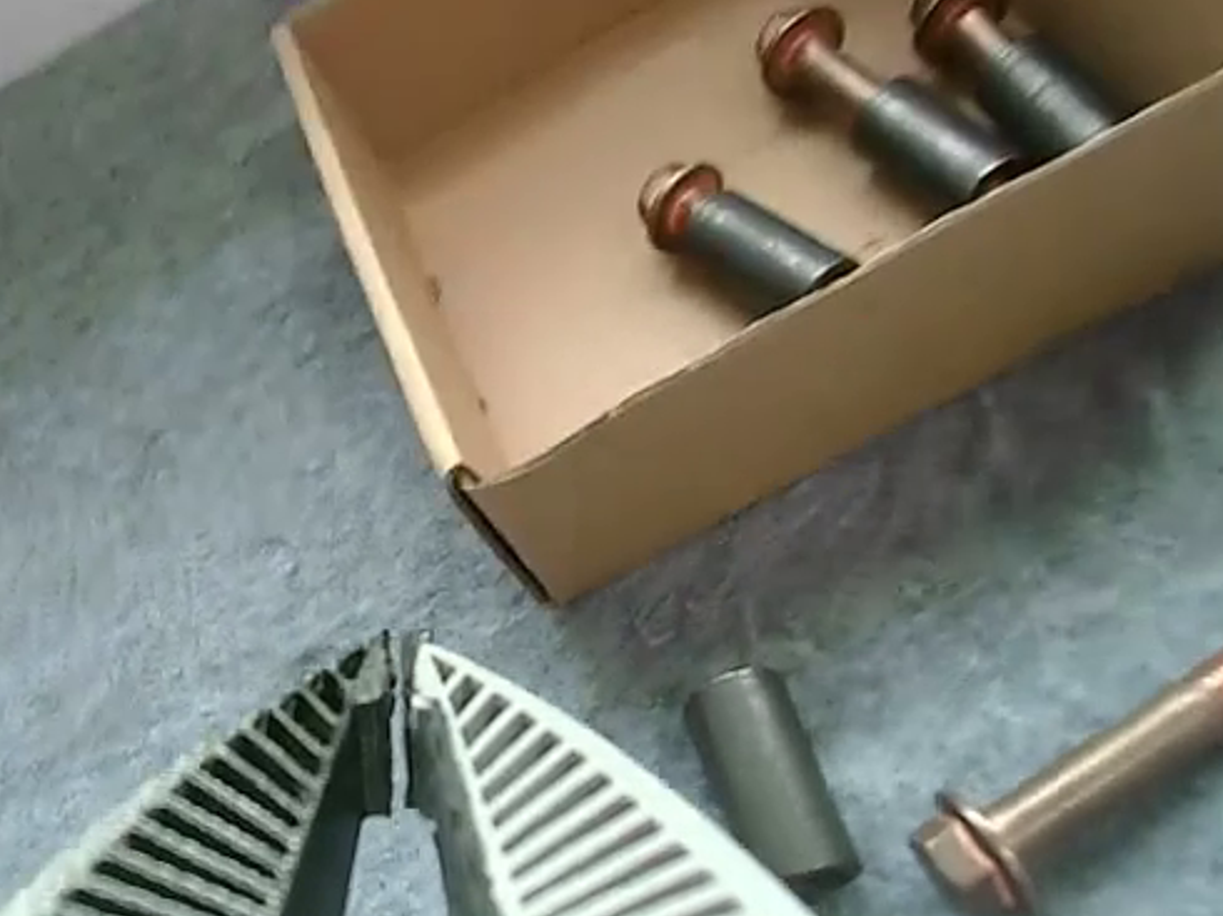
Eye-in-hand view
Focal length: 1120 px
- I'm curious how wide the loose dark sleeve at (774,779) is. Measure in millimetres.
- 17 millimetres
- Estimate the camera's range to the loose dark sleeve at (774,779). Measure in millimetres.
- 178 millimetres
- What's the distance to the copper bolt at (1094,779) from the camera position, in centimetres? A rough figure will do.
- 16 centimetres
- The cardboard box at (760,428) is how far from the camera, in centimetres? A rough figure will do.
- 20 centimetres
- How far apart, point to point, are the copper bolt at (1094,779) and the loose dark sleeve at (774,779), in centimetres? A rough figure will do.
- 4 centimetres
